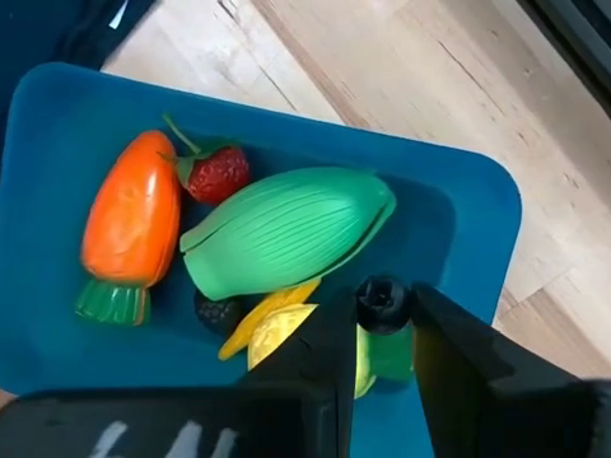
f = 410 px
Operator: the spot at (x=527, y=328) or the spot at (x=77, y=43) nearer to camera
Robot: the spot at (x=527, y=328)
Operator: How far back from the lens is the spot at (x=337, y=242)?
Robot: 17.0 cm
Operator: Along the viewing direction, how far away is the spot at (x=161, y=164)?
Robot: 19.4 cm
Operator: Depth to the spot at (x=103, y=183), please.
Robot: 19.8 cm
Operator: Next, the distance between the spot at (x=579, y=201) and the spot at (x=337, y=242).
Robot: 11.6 cm
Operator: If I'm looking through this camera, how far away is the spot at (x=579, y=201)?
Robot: 18.0 cm
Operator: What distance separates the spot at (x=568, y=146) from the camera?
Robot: 18.0 cm
